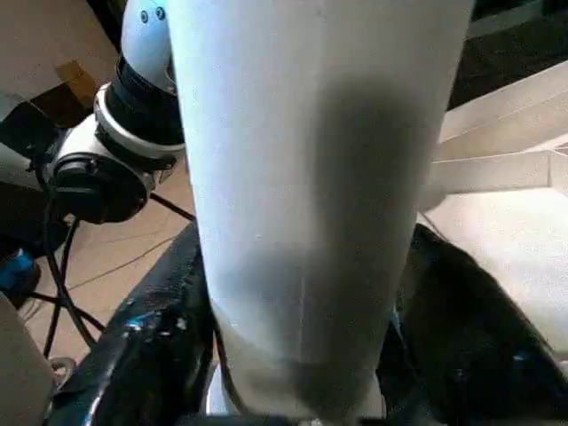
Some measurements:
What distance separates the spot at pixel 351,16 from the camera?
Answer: 0.040 metres
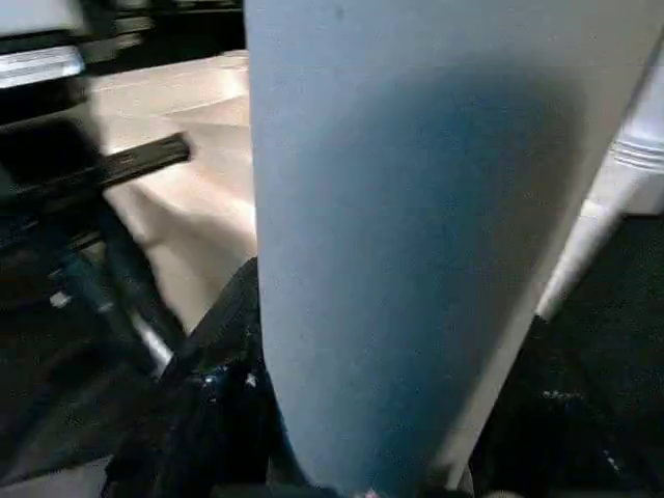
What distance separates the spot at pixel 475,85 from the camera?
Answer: 0.043 metres
